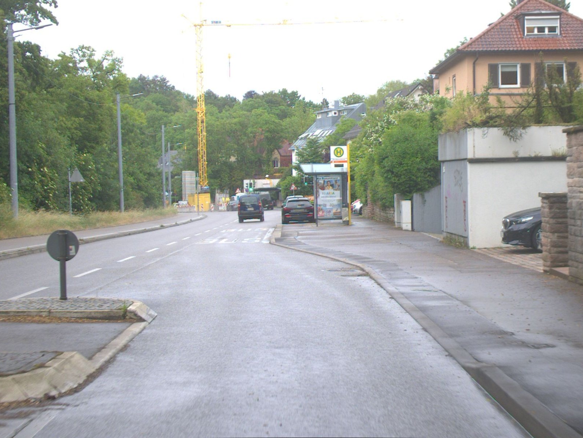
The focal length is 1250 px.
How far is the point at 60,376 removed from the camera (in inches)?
381

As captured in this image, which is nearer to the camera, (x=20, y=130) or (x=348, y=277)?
(x=348, y=277)

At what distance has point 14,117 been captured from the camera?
206ft

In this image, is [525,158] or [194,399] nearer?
[194,399]

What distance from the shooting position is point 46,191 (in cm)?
6171

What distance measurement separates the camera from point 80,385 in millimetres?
9776

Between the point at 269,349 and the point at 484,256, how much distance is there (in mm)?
15957

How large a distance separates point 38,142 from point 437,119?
67.6 feet

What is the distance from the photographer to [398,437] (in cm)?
795

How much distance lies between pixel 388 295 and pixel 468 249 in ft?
39.8

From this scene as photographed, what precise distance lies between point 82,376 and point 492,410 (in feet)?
10.9

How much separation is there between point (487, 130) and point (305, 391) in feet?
71.5

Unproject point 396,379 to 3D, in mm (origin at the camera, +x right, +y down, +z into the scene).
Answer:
(871, 1324, 10349)

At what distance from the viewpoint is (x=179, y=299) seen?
18262 millimetres

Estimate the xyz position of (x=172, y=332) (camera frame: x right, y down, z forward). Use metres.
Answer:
(-1.31, 1.24, 13.79)

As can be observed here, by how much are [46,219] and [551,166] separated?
28.8 meters

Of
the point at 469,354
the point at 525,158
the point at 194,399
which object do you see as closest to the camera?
the point at 194,399

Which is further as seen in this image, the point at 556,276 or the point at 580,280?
the point at 556,276

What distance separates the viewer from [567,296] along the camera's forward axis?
17.4 meters

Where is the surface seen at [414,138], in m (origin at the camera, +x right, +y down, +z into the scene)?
(4.61, -2.98, 46.52)

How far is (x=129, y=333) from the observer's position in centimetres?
1337

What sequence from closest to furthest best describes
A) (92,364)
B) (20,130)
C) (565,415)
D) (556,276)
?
(565,415) < (92,364) < (556,276) < (20,130)

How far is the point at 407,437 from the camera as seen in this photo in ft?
25.8
